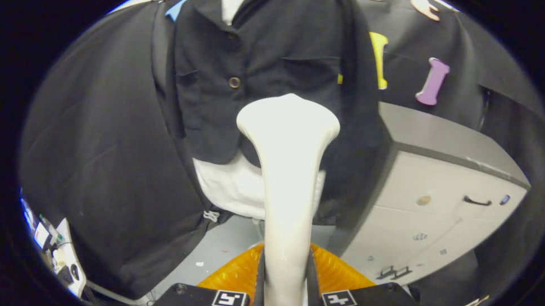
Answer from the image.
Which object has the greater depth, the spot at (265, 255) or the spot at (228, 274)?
spot at (265, 255)

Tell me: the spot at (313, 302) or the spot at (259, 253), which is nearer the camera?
spot at (313, 302)

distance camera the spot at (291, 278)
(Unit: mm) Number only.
89

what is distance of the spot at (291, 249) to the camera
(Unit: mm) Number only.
103

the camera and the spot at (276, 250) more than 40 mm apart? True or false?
true

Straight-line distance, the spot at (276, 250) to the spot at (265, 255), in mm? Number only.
12

